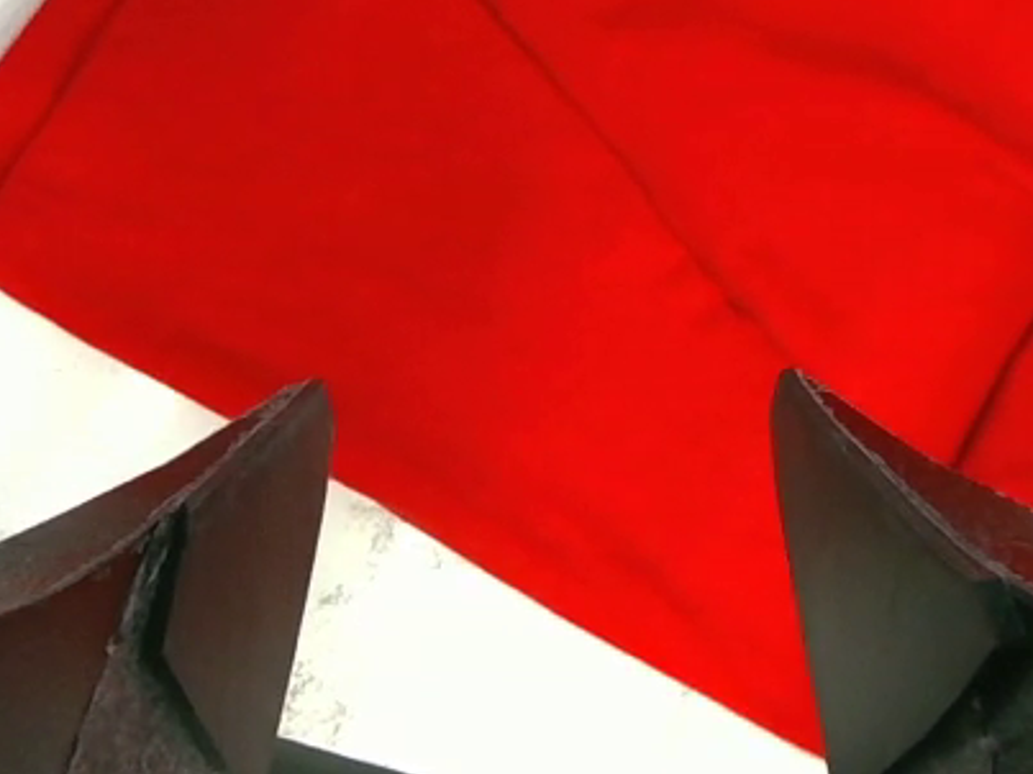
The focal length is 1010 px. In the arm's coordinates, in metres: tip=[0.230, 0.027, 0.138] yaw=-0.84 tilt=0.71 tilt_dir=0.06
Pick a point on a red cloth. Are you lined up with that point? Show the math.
Red cloth: pixel (688, 29)
Spot straight below the gripper: (315, 197)
Error right in the picture ≈ 0.112 m
Error up in the picture ≈ 0.035 m
Picture right, in the arm's axes = (cos(yaw), sin(yaw)) = (cos(-0.84), sin(-0.84)) = (0.667, -0.745)
Picture up, in the arm's axes = (-sin(yaw), cos(yaw)) = (0.745, 0.667)
Move = error right × picture right + error up × picture up = 0.112 × (0.667, -0.745) + 0.035 × (0.745, 0.667) = (0.101, -0.060) m
Goal = tip + move = (0.230, 0.027) + (0.101, -0.060) = (0.331, -0.033) m
Distance to move = √(0.101² + (-0.060)²) = 0.117 m
Lined up (within 0.02 m)? 0.117 ≥ 0.02, so no
